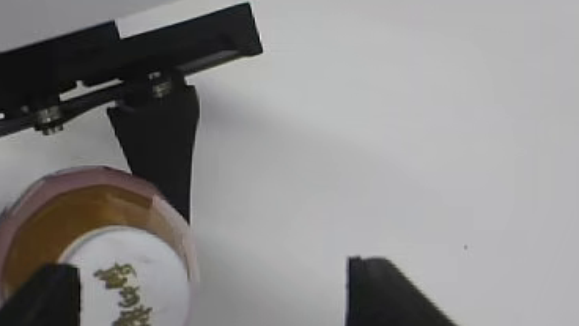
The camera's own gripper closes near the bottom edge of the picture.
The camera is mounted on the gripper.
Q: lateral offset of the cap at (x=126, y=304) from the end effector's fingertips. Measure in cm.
left 1.8
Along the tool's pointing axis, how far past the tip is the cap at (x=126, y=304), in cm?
3.3
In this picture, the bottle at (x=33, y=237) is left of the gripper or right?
left
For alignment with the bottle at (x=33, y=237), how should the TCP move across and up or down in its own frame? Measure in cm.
left 4.6 / down 2.9
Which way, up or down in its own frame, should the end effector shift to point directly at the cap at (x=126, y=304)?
down
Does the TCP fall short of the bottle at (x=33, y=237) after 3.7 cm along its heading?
yes
